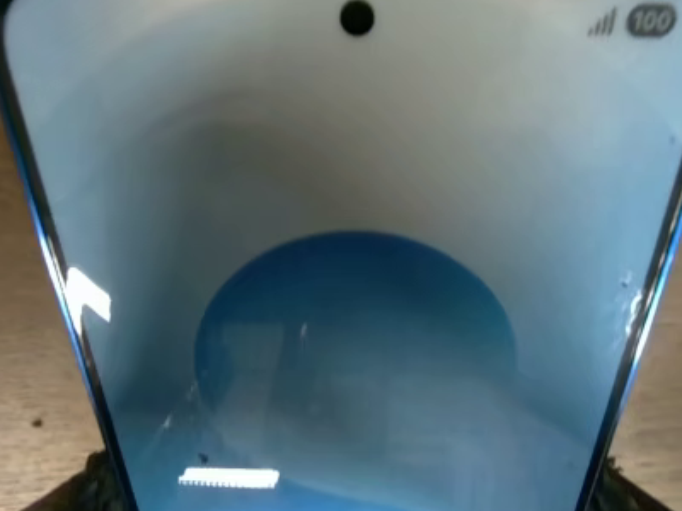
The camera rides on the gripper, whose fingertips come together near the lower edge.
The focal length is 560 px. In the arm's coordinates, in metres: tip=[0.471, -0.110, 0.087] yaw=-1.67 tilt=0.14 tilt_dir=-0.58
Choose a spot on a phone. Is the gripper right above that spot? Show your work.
Phone: pixel (358, 177)
Going straight down, the gripper lands at: (364, 491)
Gap right in the picture ~ -0.001 m
Gap up in the picture ~ 0.055 m
Picture right, in the arm's axes = (cos(yaw), sin(yaw)) = (cos(-1.67), sin(-1.67)) = (-0.099, -0.995)
Picture up, in the arm's axes = (-sin(yaw), cos(yaw)) = (0.995, -0.099)
Move = gap right * picture right + gap up * picture up = -0.001 * (-0.099, -0.995) + 0.055 * (0.995, -0.099) = (0.055, -0.004) m
New position = tip + move = (0.471, -0.110) + (0.055, -0.004) = (0.526, -0.114) m
Distance to move = sqrt(0.055**2 + (-0.004)**2) = 0.055 m
Lined up (within 0.02 m)? 0.055 >= 0.02, so no
